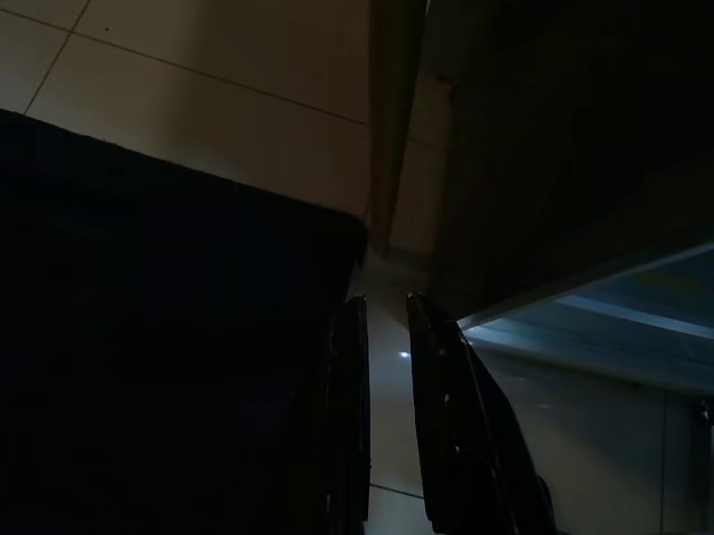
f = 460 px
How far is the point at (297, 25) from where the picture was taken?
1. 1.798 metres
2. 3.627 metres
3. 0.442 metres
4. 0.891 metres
4. 0.891 metres
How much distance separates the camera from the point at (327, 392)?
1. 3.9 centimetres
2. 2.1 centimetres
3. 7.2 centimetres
3. 7.2 centimetres
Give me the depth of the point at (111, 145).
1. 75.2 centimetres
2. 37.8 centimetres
1. 75.2 centimetres
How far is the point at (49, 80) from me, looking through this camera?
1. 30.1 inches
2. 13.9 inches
1. 30.1 inches
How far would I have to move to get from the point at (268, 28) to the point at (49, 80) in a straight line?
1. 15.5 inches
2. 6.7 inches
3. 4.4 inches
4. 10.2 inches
1. 15.5 inches
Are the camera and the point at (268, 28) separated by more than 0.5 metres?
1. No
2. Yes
2. Yes
